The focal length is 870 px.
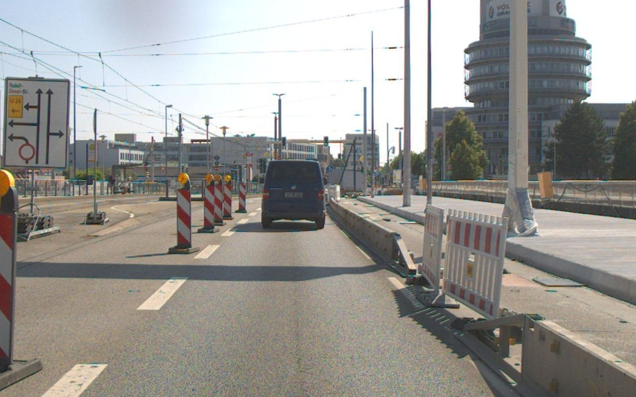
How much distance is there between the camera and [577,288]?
12614 mm

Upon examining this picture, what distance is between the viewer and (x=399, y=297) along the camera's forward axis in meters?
11.0

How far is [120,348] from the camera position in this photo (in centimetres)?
740

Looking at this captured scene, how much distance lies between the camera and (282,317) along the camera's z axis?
30.1ft

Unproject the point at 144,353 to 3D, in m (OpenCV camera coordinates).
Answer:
(-1.45, 1.23, 7.22)

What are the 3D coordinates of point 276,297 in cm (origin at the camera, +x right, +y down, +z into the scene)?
(-51, 115, 1067)

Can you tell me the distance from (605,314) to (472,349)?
110 inches

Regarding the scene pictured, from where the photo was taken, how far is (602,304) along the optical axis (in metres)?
11.1

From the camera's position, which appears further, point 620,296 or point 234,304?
point 620,296

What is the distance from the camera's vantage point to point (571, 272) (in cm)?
1427

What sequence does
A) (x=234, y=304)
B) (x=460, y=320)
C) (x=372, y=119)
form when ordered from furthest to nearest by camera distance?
1. (x=372, y=119)
2. (x=234, y=304)
3. (x=460, y=320)

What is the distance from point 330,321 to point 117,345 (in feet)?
7.88

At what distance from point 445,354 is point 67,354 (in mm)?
3159

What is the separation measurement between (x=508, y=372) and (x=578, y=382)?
4.45ft

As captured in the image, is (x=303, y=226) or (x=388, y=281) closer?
(x=388, y=281)

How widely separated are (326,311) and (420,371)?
3.12 meters

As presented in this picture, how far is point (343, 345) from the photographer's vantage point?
773cm

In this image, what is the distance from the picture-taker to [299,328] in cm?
849

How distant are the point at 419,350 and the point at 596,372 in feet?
8.67

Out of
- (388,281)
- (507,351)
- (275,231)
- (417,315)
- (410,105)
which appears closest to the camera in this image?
(507,351)

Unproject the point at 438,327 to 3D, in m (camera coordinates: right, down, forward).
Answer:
(1.20, 1.23, 8.75)

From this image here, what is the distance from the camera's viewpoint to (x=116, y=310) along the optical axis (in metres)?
9.53

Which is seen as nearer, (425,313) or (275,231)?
(425,313)
